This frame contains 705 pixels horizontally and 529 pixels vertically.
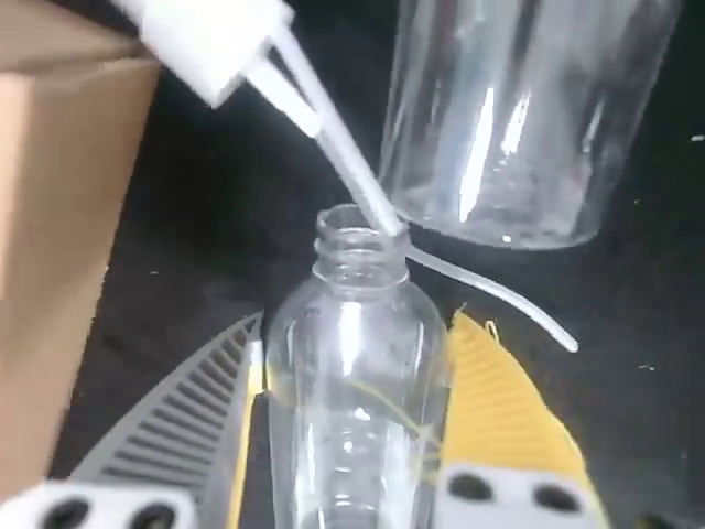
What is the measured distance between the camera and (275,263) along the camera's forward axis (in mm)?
156

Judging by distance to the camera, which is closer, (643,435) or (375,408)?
(375,408)

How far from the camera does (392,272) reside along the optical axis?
0.389ft

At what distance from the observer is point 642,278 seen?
157 millimetres

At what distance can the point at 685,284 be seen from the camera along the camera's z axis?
0.513 ft

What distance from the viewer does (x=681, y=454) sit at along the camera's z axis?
18.0 cm

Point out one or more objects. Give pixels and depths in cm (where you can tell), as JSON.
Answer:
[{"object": "cardboard box", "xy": [55, 219]}, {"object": "black cloth", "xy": [199, 276], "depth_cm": 16.2}, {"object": "clear bottle", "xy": [353, 386]}]

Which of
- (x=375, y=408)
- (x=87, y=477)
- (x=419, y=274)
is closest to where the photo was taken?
(x=87, y=477)

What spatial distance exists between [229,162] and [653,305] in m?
0.140

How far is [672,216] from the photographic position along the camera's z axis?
0.487 ft

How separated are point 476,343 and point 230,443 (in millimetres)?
63

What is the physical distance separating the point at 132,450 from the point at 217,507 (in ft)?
0.057

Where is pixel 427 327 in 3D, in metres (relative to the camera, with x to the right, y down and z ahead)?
(0.018, 0.015, 0.121)

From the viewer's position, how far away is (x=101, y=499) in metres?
0.071

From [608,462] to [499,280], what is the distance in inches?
3.33

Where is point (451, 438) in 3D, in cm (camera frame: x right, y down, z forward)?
(1.9, 3.3, 9.5)

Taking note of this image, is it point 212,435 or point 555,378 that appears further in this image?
point 555,378

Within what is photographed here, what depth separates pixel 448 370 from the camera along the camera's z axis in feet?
0.398
